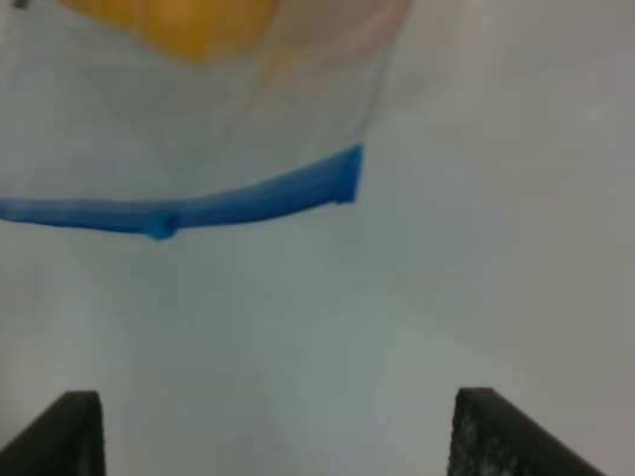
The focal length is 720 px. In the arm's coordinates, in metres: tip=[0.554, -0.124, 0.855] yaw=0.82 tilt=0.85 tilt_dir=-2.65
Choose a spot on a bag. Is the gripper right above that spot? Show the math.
Bag: pixel (167, 99)
Where the gripper would land: (595, 320)
Gap right in the image ~ -0.208 m
Gap up in the image ~ 0.073 m
Image right, in the arm's axes = (cos(yaw), sin(yaw)) = (cos(0.82), sin(0.82)) = (0.682, 0.731)
Image up, in the arm's axes = (-sin(yaw), cos(yaw)) = (-0.731, 0.682)
Move = gap right * image right + gap up * image up = -0.208 * (0.682, 0.731) + 0.073 * (-0.731, 0.682) = (-0.195, -0.102) m
Target = tip + move = (0.554, -0.124) + (-0.195, -0.102) = (0.359, -0.226) m
Length of the move = sqrt((-0.195)**2 + (-0.102)**2) = 0.220 m
Lined up (within 0.02 m)? 0.220 >= 0.02, so no
